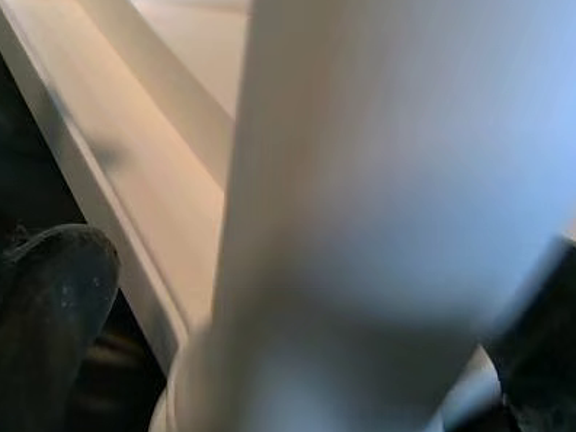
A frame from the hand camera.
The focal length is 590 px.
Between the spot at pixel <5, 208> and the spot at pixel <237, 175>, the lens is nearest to the spot at pixel <237, 175>.
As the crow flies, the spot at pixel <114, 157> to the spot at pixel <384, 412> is 14.0 centimeters.
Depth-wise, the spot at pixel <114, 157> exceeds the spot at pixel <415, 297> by 12.6 centimeters.
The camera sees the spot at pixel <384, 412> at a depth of 6.9 centimeters.
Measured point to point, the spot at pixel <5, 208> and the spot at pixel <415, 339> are 16.4 centimeters apart.
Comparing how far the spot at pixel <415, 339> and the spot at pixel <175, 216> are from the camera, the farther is the spot at pixel <175, 216>.
